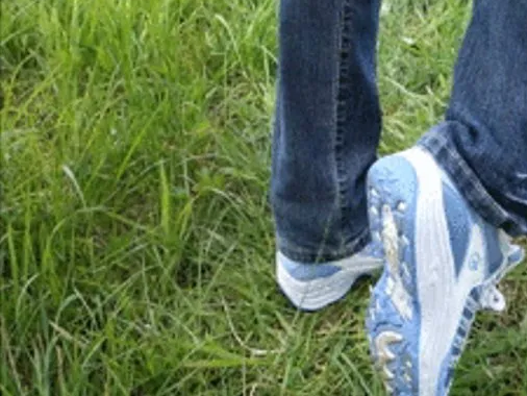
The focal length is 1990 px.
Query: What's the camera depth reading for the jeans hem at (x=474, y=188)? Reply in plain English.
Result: It's about 2.32 m away.
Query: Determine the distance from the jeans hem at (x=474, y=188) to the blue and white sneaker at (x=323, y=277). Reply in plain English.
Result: About 0.51 m, straight-line.
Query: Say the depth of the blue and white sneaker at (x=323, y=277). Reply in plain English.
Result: 2.78 m from the camera.
